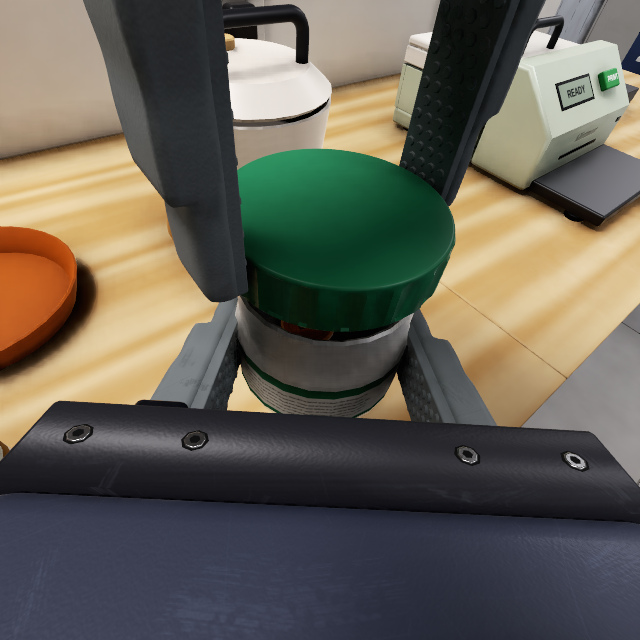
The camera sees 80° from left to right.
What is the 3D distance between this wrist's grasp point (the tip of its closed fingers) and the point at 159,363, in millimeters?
147

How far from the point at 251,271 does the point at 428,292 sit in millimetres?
50

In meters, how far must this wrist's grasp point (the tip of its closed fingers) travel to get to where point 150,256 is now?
0.222

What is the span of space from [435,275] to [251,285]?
49 millimetres

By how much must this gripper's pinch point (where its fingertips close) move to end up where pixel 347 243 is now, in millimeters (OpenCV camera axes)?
(7, -19, -66)

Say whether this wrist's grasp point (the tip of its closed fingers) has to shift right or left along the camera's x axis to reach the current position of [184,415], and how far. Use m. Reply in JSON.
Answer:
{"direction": "left", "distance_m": 0.027}

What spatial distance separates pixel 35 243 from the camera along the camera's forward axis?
0.997 ft

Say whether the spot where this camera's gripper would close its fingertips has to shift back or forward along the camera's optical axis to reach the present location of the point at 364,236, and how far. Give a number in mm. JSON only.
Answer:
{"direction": "back", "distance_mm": 63}

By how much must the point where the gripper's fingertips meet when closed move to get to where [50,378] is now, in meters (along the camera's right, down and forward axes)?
(-0.174, 0.039, 0.080)

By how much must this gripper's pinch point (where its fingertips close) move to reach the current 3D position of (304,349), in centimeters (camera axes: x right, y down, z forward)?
(-0.5, 1.0, -5.4)

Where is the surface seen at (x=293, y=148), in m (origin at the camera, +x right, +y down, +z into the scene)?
(-0.018, -0.118, 0.261)

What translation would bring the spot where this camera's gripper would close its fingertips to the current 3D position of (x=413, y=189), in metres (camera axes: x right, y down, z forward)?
(0.029, -0.040, -0.046)

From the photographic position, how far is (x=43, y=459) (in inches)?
2.47

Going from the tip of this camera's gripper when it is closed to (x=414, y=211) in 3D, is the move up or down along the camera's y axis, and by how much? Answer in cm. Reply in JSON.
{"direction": "up", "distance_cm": 3.0}

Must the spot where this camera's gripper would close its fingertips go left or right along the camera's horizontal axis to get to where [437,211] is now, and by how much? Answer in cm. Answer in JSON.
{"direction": "right", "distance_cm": 3.4}

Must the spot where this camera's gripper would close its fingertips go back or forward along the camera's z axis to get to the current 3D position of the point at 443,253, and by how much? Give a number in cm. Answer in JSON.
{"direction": "back", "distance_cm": 6.5}

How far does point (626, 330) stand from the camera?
5.033 feet

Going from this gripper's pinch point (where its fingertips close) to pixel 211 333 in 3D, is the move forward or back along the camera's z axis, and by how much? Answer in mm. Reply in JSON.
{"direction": "back", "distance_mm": 39}

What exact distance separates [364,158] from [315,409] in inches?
3.46

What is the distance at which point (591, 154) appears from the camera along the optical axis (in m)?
0.479
